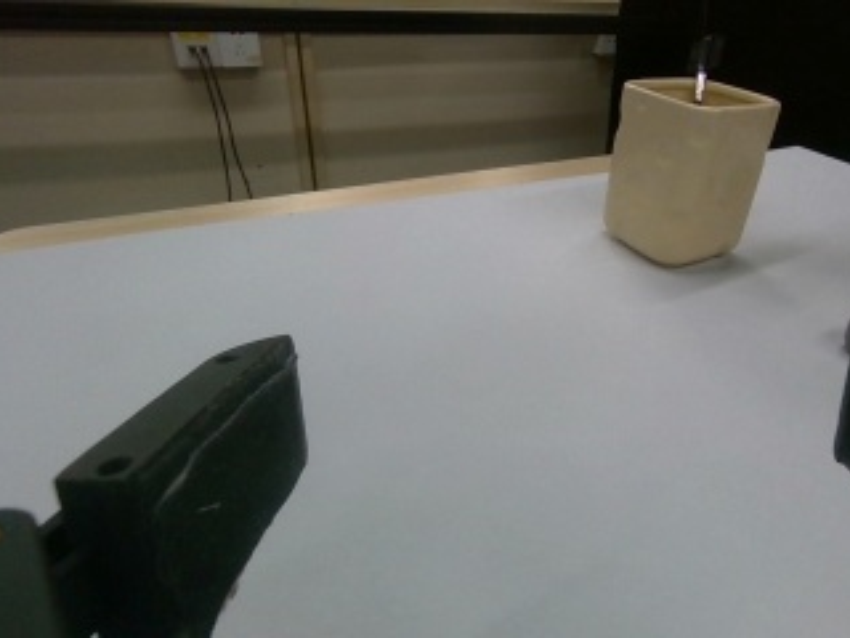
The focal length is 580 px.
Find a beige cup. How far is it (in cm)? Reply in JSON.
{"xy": [686, 166], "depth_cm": 35.5}
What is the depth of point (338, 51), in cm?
139.5
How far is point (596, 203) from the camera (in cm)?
49.0
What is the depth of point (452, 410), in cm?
26.4
